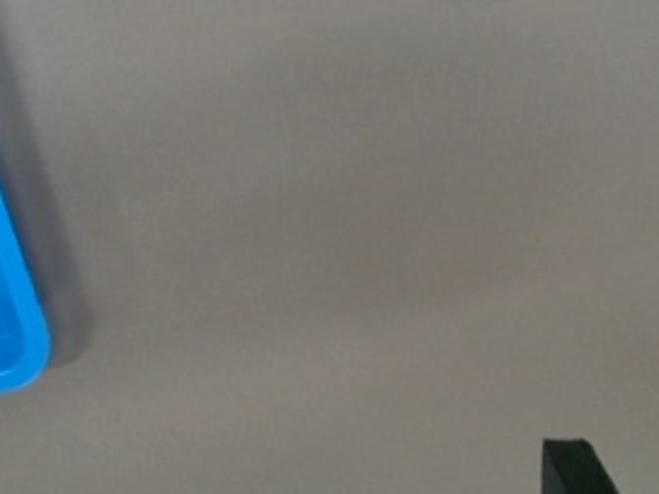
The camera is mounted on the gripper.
I'd like the distance from the camera to pixel (x=514, y=236). (in centimetres) Just the number.
Answer:
56.3
From the camera, how far is pixel (x=652, y=311) (centimetres)? Just the number.
Answer:
57.2
Depth estimate for pixel (x=415, y=383), please. (in centimetres) Just the number.
Answer:
60.7
What's the distance to pixel (x=604, y=335) from the camera position (centimetres)? Just the number.
Answer:
58.1
Next, the distance between pixel (x=371, y=83) and pixel (x=415, y=383). (in centimetres) Just the number.
Answer:
19.5
For this image, is pixel (x=369, y=303) less than 24 centimeters away from the camera?
Answer:
No.
Could you estimate how far pixel (x=371, y=83) is from the camera (centimetres)? Just the number.
Answer:
53.6
Estimate the camera's range to pixel (x=403, y=100). (in centimetres) Just the number.
Answer:
53.8
